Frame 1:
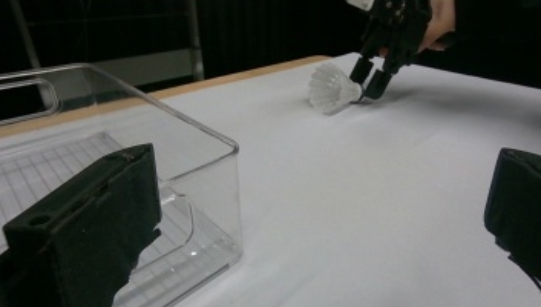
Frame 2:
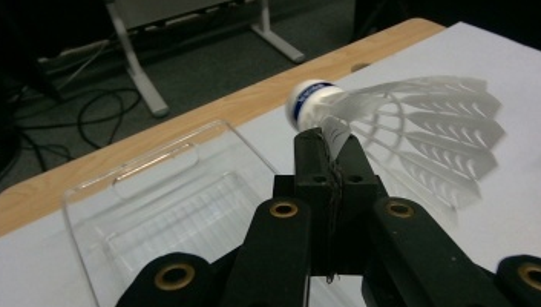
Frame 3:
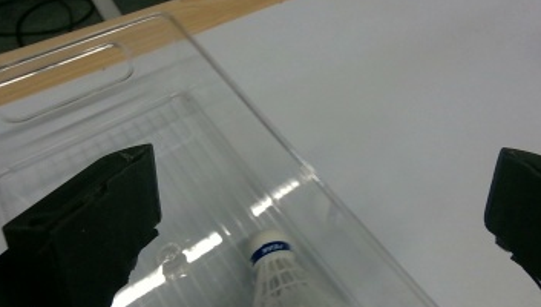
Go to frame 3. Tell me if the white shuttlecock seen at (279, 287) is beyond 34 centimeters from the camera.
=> nope
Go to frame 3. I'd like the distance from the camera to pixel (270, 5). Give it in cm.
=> Estimated at 40.1 centimeters.
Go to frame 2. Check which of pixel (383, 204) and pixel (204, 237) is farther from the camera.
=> The farther one is pixel (204, 237).
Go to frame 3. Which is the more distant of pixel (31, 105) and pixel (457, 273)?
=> Pixel (31, 105), by depth.
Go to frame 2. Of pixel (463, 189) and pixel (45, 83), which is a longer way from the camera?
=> Farther: pixel (45, 83)
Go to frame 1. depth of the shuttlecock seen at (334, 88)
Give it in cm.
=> I'd say 43.3 centimeters.
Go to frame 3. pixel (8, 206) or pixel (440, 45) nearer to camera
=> I'd say pixel (8, 206).
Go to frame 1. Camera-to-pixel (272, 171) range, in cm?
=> That's 30.5 centimeters.
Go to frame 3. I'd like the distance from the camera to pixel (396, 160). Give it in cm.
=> That's 25.9 centimeters.
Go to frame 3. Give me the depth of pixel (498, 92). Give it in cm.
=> Roughly 30.4 centimeters.
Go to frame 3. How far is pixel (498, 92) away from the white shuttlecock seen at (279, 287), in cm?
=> Straight line: 27.6 centimeters.
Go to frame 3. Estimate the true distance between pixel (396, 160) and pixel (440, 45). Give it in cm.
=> Estimated: 16.6 centimeters.
